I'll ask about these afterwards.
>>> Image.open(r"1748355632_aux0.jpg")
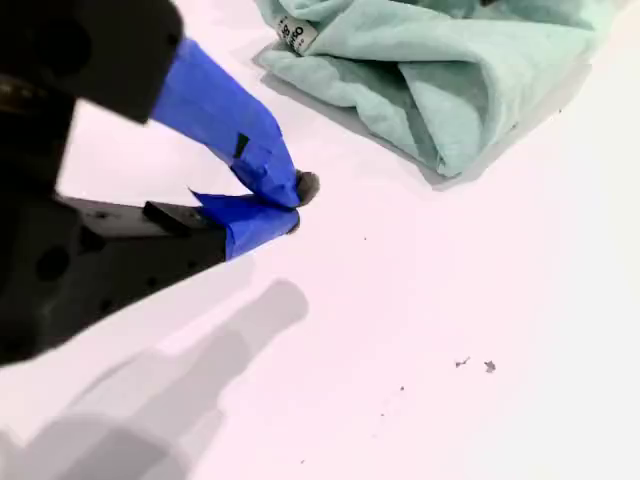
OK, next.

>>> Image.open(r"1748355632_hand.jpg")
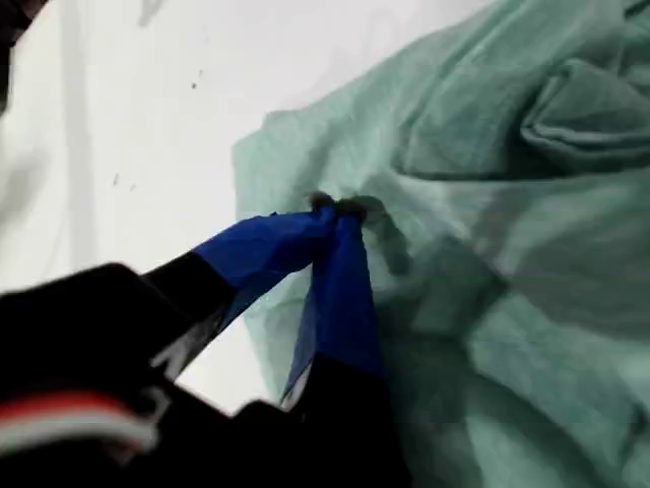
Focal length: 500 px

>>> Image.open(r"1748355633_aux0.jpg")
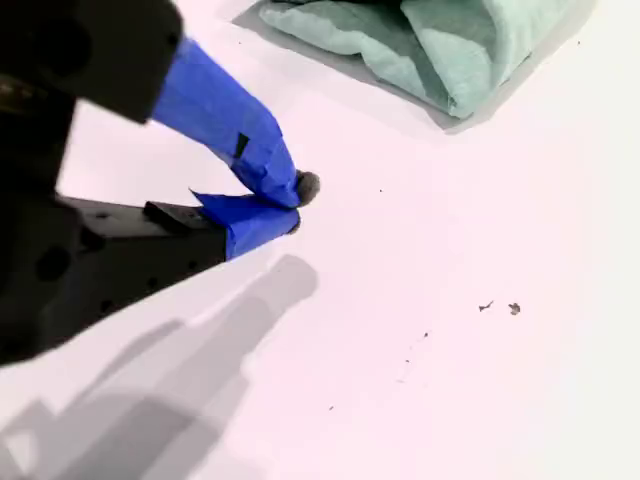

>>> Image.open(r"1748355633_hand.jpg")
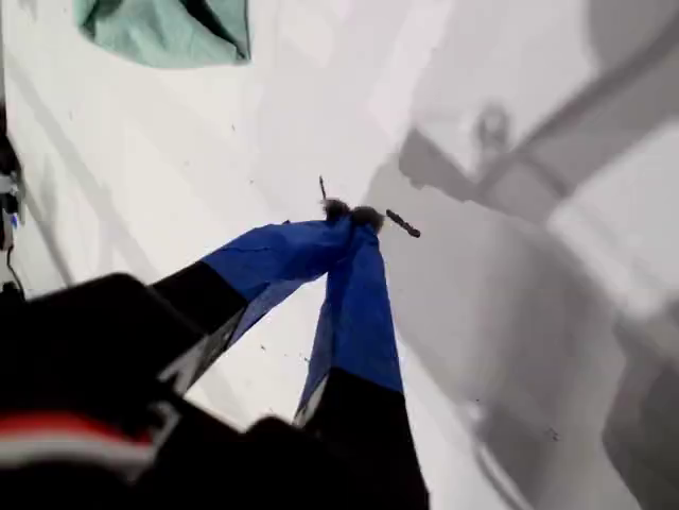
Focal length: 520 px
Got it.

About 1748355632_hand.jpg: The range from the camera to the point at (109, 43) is twenty-eight centimetres.
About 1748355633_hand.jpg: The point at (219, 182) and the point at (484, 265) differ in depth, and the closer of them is the point at (484, 265).
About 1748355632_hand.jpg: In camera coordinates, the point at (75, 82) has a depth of thirty centimetres.
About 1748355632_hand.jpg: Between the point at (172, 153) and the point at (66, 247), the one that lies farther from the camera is the point at (66, 247).
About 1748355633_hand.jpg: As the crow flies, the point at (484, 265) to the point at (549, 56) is six centimetres.
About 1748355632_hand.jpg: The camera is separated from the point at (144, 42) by twenty-six centimetres.
